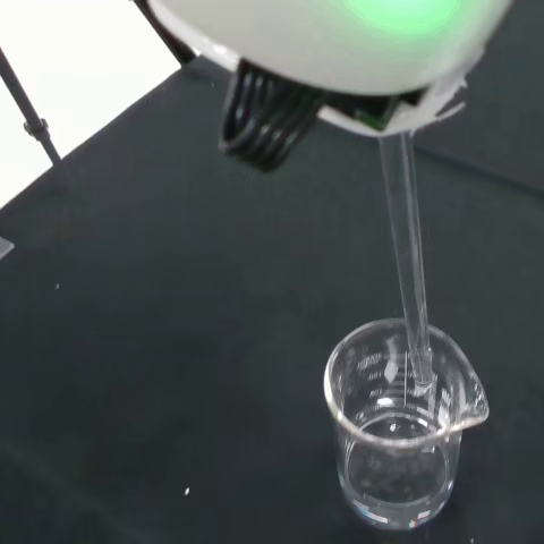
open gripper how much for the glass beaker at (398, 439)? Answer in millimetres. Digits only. 70
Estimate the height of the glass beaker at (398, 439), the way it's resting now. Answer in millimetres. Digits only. 99
